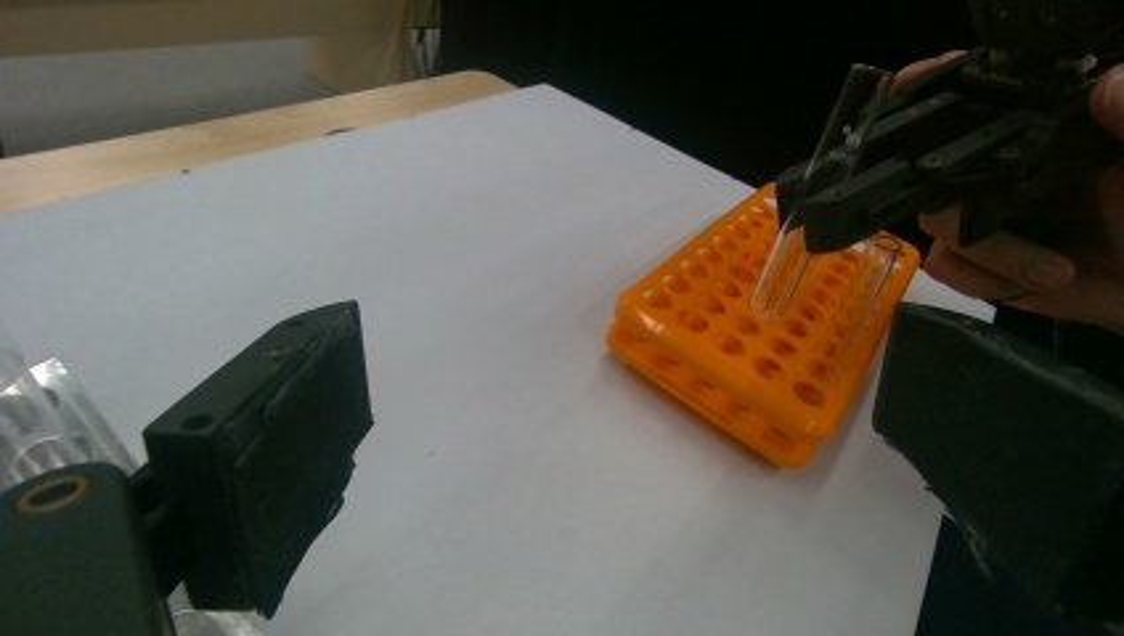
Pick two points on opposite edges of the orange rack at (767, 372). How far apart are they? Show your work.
Real size: about 12.2 cm
Opposite edges: (666, 260), (867, 368)
Size in the image = sqrt((867 - 666)^2 + (368 - 260)^2) = 228 px
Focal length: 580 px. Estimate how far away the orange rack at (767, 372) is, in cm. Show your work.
Distance = focal length * real size / size in the image = 580 * 12.2 / 228 = 31.0 cm
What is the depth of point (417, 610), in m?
0.213
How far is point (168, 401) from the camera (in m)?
0.256
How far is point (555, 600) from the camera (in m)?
0.227
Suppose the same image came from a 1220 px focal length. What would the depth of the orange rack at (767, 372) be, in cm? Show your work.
Distance = focal length * real size / size in the image = 1220 * 12.2 / 228 = 65.3 cm
